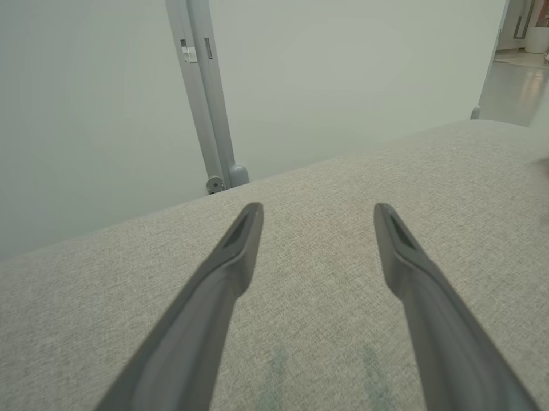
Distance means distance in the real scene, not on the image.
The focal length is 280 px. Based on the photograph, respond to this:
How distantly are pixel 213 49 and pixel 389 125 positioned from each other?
0.536 meters

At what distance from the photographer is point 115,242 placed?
262 millimetres

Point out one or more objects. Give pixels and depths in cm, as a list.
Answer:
- grey metal post (204, 92): 54.3 cm
- plain light wall (58, 113): 45.6 cm

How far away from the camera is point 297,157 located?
2.337 ft

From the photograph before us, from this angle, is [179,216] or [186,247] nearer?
[186,247]

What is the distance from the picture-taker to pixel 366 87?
694 millimetres

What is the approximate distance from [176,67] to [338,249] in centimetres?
45.0

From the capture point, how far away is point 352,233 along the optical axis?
0.223 m

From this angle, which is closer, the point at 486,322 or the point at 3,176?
the point at 486,322

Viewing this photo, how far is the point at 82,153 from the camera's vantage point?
1.628 ft

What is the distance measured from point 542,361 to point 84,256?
1.060 ft

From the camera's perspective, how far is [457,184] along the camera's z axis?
0.273m

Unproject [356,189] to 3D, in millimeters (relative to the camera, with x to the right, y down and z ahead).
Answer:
(86, -17, 283)

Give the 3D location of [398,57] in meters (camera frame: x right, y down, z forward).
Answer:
(0.330, -0.396, 0.690)

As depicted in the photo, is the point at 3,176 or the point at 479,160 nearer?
the point at 479,160

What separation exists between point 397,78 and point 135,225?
0.742 meters

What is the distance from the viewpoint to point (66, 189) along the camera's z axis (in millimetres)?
510

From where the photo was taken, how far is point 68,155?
0.489m
